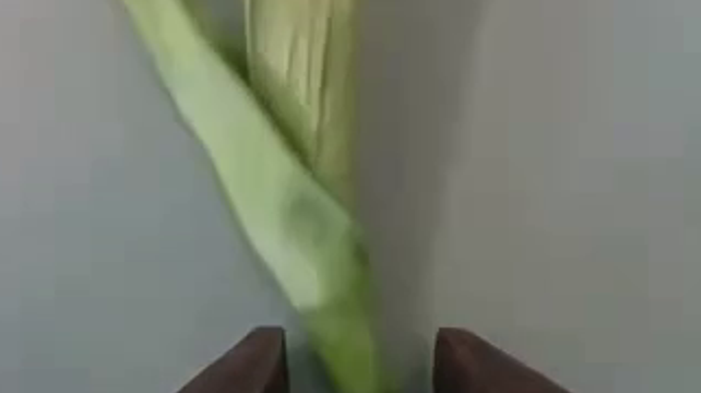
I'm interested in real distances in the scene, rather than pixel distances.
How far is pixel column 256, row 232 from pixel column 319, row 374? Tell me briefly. ~23 mm
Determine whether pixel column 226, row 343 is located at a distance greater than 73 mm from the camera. Yes
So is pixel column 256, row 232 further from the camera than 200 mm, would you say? No
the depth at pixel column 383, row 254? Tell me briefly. 107 mm from the camera.
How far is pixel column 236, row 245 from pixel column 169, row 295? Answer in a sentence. I'd say 12 mm.
